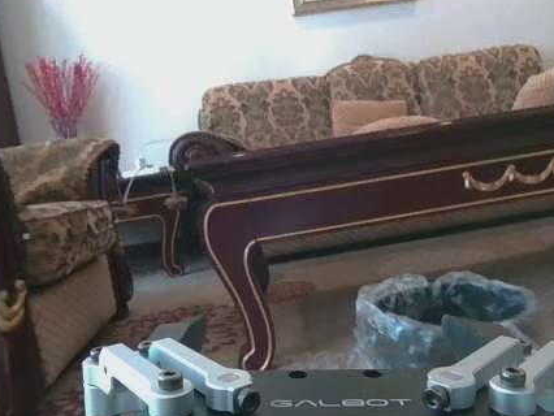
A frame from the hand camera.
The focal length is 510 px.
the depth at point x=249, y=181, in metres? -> Its depth is about 1.138 metres.
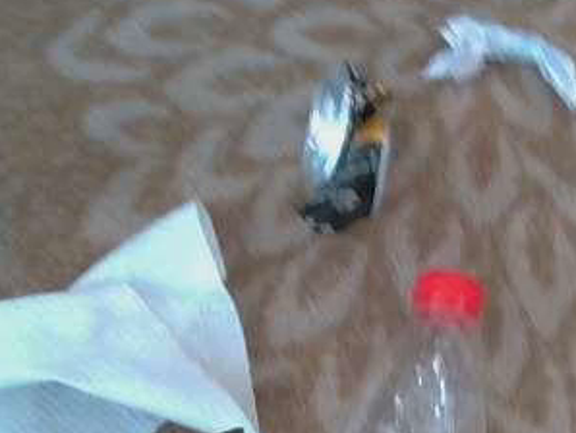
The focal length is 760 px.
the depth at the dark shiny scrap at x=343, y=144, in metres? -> Its depth is about 0.335 metres.
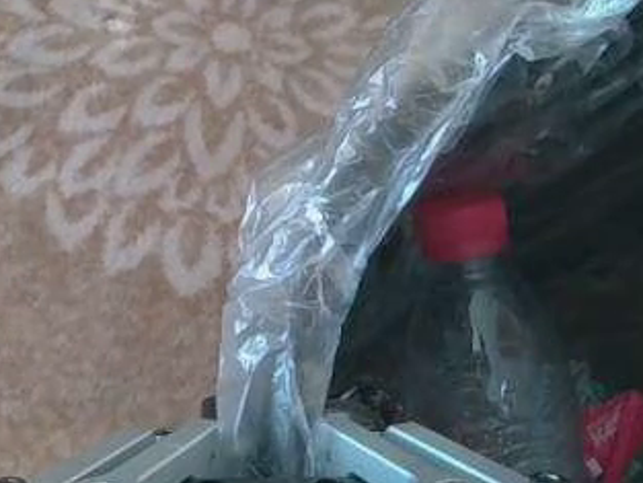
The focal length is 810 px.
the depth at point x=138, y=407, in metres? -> Its depth is about 0.486 metres.
